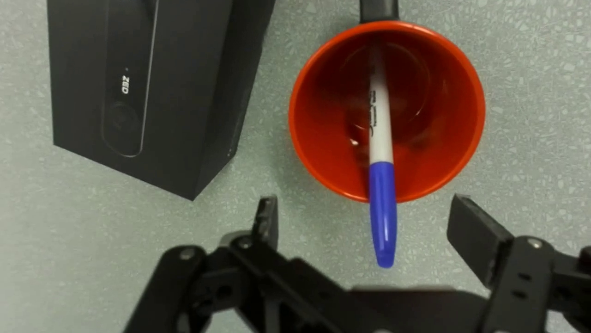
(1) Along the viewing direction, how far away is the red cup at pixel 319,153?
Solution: The depth is 18.5 cm.
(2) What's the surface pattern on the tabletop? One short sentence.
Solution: It's speckled with small light flecks.
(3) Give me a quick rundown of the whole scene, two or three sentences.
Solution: A red-orange cup with a dark handle sits on a speckled grey surface, with a white and blue marker leaning in it. A black box is to the left of the cup. Black gripper fingers show along the bottom of the view.
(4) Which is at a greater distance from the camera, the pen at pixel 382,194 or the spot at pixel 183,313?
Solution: The pen at pixel 382,194 is more distant.
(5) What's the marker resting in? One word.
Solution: Cup
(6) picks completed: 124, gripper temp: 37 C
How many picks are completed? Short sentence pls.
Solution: 124 picks are completed.
